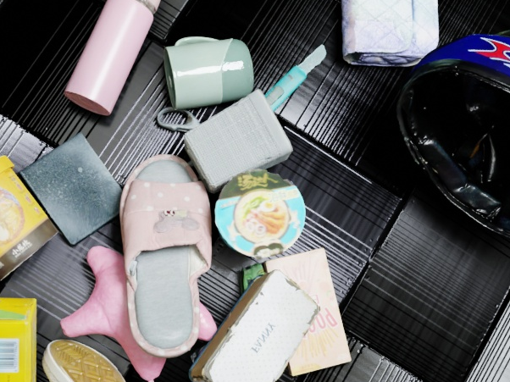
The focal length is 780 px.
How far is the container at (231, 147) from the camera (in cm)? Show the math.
Edge pixels: (193, 165), (278, 119)
Real size parallel to the image plane ≈ 12.4 cm
Apparent size = √((278 - 193)² + (165 - 119)²) = 97 px
Distance = focal length × real size / apparent size = 780 × 12.4 / 97 = 99.7 cm
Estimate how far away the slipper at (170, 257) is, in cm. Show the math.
Edge pixels: (161, 155), (173, 357)
Real size parallel to the image plane ≈ 24.8 cm
Apparent size = √((173 - 161)² + (357 - 155)²) = 202 px
Distance = focal length × real size / apparent size = 780 × 24.8 / 202 = 95.8 cm
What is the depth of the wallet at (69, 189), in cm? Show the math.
Edge pixels: (48, 152), (102, 226)
Real size parallel to the image plane ≈ 12.0 cm
Apparent size = √((102 - 48)² + (226 - 152)²) = 92 px
Distance = focal length × real size / apparent size = 780 × 12.0 / 92 = 101.7 cm
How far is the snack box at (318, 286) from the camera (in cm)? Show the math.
Edge pixels: (294, 254), (321, 369)
Real size parallel to the image plane ≈ 15.8 cm
Apparent size = √((321 - 294)² + (369 - 254)²) = 118 px
Distance = focal length × real size / apparent size = 780 × 15.8 / 118 = 104.4 cm
